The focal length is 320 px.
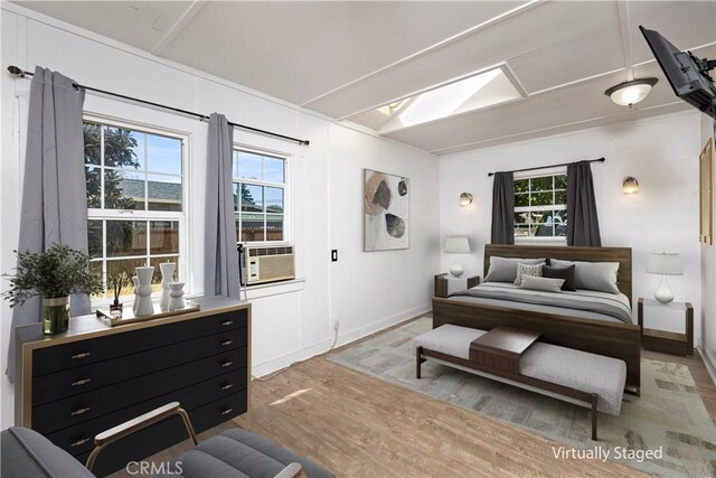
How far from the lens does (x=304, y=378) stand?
118 inches

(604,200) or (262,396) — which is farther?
(604,200)

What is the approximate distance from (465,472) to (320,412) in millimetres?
1088

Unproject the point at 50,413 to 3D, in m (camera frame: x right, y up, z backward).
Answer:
(-1.46, -0.83, -1.53)

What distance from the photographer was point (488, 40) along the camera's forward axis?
7.32ft

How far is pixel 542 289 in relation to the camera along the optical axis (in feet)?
12.2

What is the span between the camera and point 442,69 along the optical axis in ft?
8.68

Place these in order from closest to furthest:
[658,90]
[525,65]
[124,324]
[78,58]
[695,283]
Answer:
1. [124,324]
2. [78,58]
3. [525,65]
4. [658,90]
5. [695,283]

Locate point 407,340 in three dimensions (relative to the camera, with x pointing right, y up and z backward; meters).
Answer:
(0.62, -1.26, -3.99)

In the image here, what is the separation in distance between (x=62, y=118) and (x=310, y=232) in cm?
215

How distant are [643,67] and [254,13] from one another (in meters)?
3.01

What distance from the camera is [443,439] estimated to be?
2113mm

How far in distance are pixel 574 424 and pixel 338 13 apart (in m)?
3.16

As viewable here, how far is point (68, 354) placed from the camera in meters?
1.59

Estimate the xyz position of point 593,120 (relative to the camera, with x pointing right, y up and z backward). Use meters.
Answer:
(2.87, 1.44, -3.91)

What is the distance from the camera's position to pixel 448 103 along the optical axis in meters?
3.76

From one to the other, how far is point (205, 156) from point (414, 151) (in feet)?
10.9

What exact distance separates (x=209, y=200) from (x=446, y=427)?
250 centimetres

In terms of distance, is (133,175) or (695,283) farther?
(695,283)

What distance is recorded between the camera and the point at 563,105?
3457 millimetres

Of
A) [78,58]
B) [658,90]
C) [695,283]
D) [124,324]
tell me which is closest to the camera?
[124,324]

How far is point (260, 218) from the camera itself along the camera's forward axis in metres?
3.23

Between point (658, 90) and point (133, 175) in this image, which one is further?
point (658, 90)
